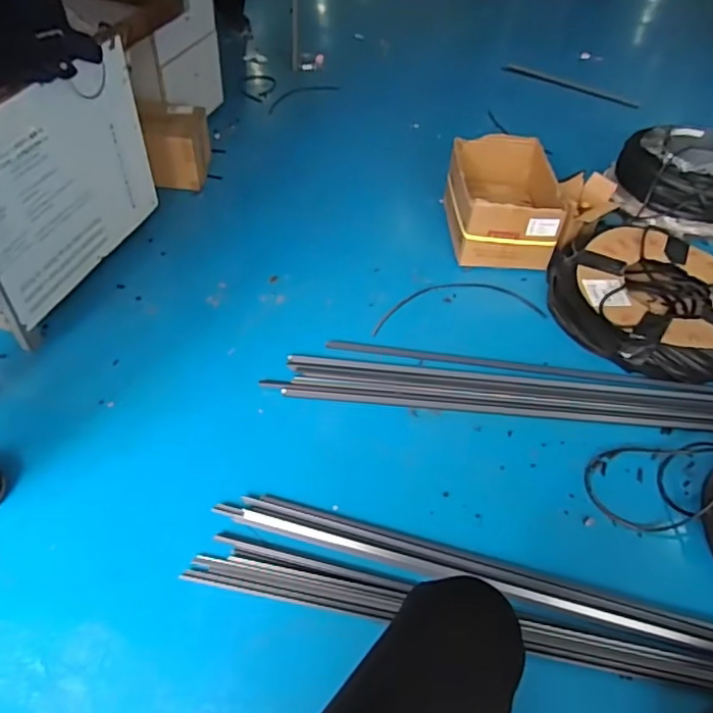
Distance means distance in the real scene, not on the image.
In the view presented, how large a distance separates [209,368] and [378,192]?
3.051 ft

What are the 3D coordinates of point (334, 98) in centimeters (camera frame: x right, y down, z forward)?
(-8.6, -101.9, 237.5)

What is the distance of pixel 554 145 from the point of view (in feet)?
6.74

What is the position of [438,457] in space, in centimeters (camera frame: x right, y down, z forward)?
(16.6, 20.5, 116.8)

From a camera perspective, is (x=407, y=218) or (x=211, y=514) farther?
(x=407, y=218)

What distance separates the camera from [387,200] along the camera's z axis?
1893 mm

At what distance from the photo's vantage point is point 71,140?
1.29 m

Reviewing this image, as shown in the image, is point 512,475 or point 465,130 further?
point 465,130

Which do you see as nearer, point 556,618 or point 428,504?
point 556,618

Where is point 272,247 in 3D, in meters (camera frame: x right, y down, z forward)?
(-0.232, -0.302, 1.657)

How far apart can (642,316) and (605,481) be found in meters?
0.46

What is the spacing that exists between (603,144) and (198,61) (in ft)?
4.62

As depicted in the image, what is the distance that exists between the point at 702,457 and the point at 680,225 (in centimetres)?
87.5

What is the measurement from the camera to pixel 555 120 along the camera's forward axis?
2.24 metres

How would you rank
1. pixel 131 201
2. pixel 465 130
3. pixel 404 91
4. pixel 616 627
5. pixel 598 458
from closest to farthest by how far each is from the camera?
1. pixel 616 627
2. pixel 598 458
3. pixel 131 201
4. pixel 465 130
5. pixel 404 91

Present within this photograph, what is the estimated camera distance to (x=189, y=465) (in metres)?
1.13

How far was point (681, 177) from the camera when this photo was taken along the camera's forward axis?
175.7 cm

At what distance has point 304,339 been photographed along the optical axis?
1.38 metres

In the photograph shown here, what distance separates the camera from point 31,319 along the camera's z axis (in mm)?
1304

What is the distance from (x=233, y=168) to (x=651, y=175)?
4.267 feet

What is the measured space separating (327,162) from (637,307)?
3.698ft

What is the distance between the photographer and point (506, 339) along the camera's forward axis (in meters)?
1.44

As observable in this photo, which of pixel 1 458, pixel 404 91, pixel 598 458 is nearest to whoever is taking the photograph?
pixel 1 458
